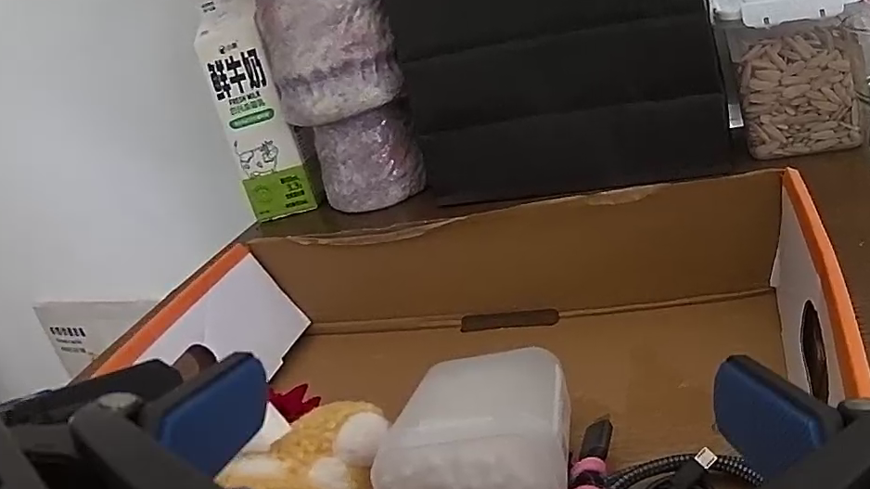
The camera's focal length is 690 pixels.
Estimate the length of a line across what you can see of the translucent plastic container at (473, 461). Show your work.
Real span ≈ 6.9 cm
Opposite edges: (375, 458), (568, 437)
Span in pixels = √((568 − 375)² + (458 − 437)²) = 194 px
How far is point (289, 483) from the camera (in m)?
0.222
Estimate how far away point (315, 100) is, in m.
0.588
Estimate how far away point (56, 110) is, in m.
0.880
